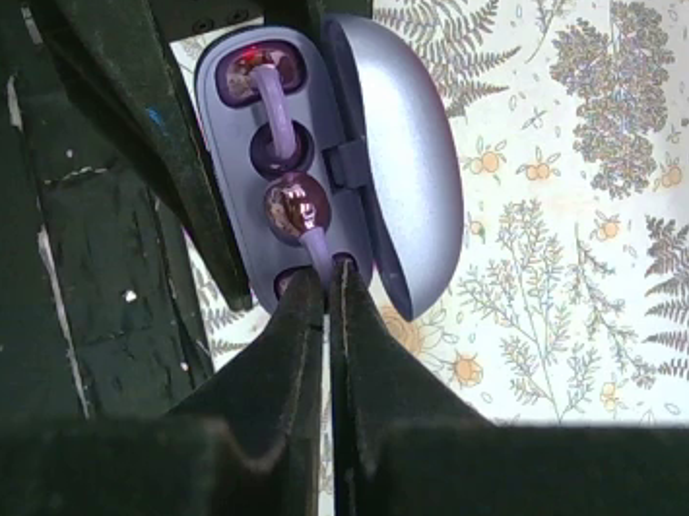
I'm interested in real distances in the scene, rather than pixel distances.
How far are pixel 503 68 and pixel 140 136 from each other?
0.360 metres

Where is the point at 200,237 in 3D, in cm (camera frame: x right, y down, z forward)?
(-3.2, -0.5, 16.9)

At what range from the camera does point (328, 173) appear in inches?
6.24

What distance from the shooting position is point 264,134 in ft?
0.499

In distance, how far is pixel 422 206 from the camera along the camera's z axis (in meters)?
0.142

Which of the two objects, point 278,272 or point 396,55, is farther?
point 278,272

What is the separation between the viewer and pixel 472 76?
1.574 ft

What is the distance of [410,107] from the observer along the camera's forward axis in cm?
13.6

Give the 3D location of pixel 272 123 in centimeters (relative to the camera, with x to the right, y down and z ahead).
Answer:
(-1.4, -2.6, 14.4)

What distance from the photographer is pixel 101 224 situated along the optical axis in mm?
445

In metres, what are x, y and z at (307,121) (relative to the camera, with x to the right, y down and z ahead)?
(-0.007, -0.028, 0.153)

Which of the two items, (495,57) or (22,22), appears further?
(495,57)

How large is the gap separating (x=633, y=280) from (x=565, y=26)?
0.174m

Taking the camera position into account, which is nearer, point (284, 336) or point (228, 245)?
point (284, 336)

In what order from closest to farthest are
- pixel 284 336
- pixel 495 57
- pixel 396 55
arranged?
pixel 284 336 < pixel 396 55 < pixel 495 57

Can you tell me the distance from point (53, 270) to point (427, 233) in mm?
348

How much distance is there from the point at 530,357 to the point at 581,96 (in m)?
0.174

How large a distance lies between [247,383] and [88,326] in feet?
1.253

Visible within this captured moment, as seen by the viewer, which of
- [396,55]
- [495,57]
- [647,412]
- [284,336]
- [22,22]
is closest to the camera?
[284,336]

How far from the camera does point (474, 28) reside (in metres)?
0.478

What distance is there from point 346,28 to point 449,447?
110 millimetres

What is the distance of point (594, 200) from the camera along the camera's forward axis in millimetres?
502

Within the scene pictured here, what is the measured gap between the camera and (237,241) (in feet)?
0.522
